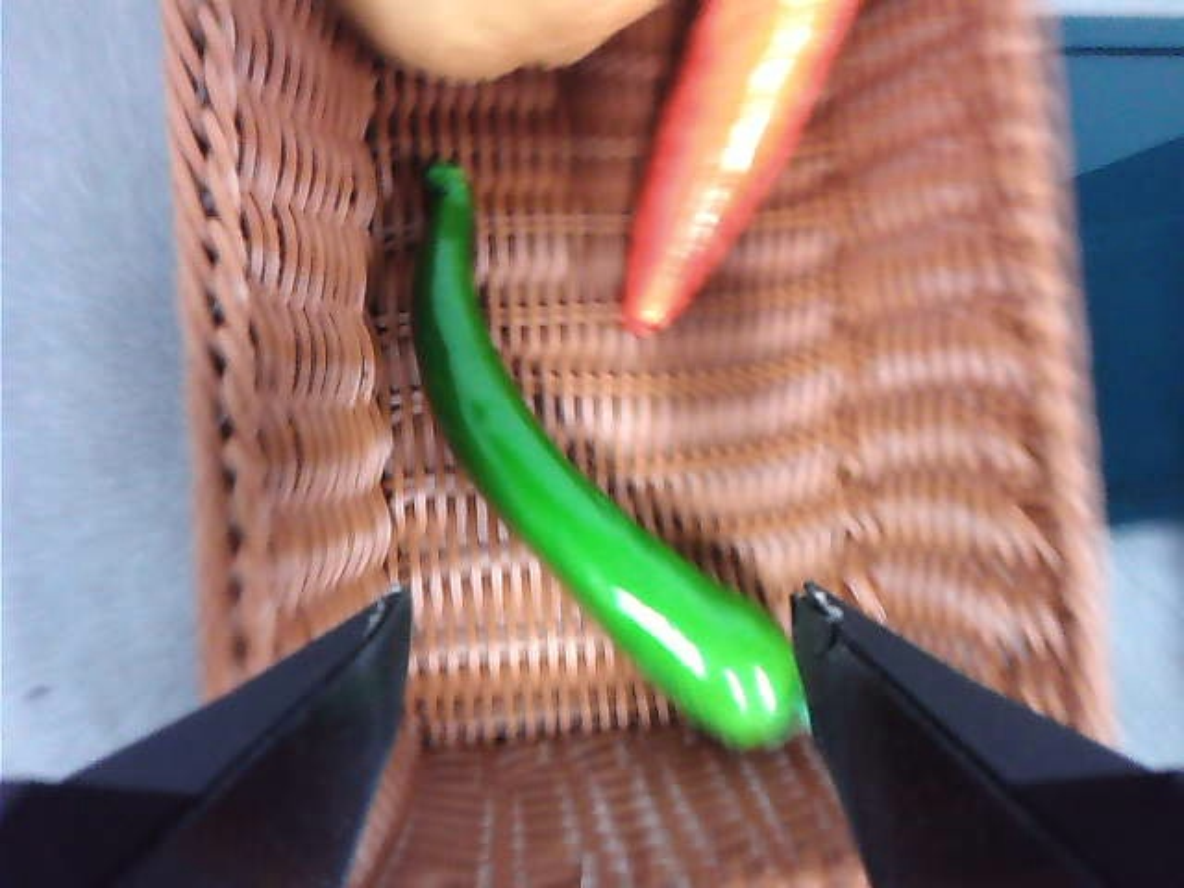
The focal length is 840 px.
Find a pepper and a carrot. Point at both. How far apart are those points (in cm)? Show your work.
Pepper: at (576, 509), depth ≈ 19.7 cm
Carrot: at (731, 156), depth ≈ 20.8 cm
Gap across the image ≈ 9.5 cm
Depth gap = 20.8 - 19.7 = 1.1 cm
Distance = √(gap across the image² + depth gap²) = √(9.5² + 1.1²) = 9.6 cm
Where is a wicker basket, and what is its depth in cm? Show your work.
Position in the image: (280, 465)
Opposite edges: (195, 458), (1089, 417)
Span in pixels = √((1089 - 195)² + (458 - 417)²) = 895 px
True span ≈ 18.8 cm
Depth = focal length · true span / span in pixels = 840 · 18.8 / 895 = 17.6 cm
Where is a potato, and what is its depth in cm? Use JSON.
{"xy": [491, 28], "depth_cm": 18.6}
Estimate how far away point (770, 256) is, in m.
0.24
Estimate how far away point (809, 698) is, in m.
0.12
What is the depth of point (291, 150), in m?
0.17
